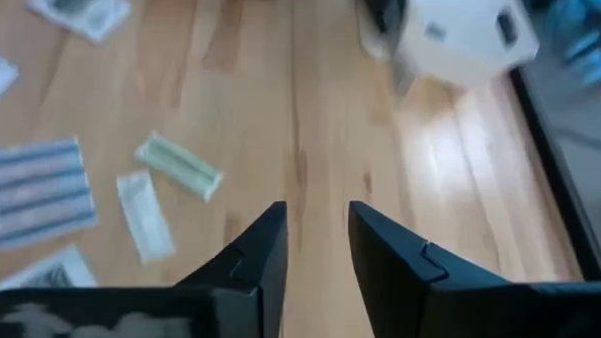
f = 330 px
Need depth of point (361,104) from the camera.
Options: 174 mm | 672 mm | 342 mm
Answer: 342 mm
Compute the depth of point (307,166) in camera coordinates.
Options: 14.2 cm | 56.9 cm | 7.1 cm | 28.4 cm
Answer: 28.4 cm
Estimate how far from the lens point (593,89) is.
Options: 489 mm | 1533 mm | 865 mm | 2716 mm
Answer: 2716 mm
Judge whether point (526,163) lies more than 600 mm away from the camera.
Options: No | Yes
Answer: No
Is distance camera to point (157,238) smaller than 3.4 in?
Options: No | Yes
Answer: No
